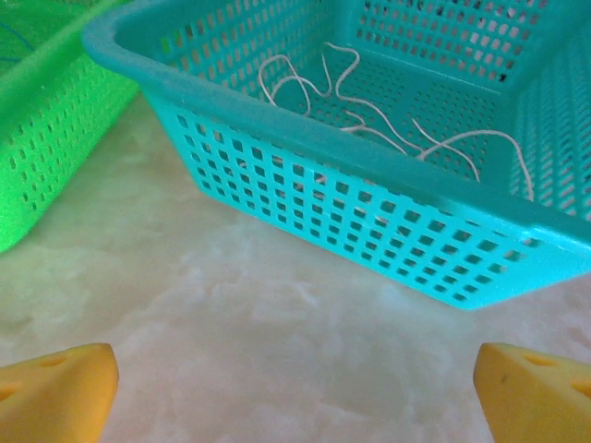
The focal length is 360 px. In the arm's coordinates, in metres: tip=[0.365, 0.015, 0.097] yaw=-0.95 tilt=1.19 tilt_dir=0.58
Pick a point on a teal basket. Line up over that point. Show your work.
Teal basket: pixel (232, 97)
Spot straight below the gripper: (278, 439)
Error right in the image ≈ -0.026 m
Error up in the image ≈ 0.090 m
Image right, in the arm's axes = (cos(yaw), sin(yaw)) = (cos(-0.95), sin(-0.95)) = (0.582, -0.813)
Image up, in the arm's axes = (-sin(yaw), cos(yaw)) = (0.813, 0.582)
Move = error right · image right + error up · image up = -0.026 · (0.582, -0.813) + 0.090 · (0.813, 0.582) = (0.058, 0.074) m
Target = tip + move = (0.365, 0.015) + (0.058, 0.074) = (0.423, 0.089) m
Length of the move = √(0.058² + 0.074²) = 0.094 m
Lined up already (within 0.02 m)? 0.094 ≥ 0.02, so no
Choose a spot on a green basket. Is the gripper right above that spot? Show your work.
Green basket: pixel (55, 121)
Spot straight below the gripper: (278, 439)
Error right in the image ≈ -0.125 m
Error up in the image ≈ 0.133 m
Image right, in the arm's axes = (cos(yaw), sin(yaw)) = (cos(-0.95), sin(-0.95)) = (0.582, -0.813)
Image up, in the arm's axes = (-sin(yaw), cos(yaw)) = (0.813, 0.582)
Move = error right · image right + error up · image up = -0.125 · (0.582, -0.813) + 0.133 · (0.813, 0.582) = (0.035, 0.179) m
Target = tip + move = (0.365, 0.015) + (0.035, 0.179) = (0.400, 0.194) m
Length of the move = √(0.035² + 0.179²) = 0.182 m
Lined up (within 0.02 m)? 0.182 ≥ 0.02, so no
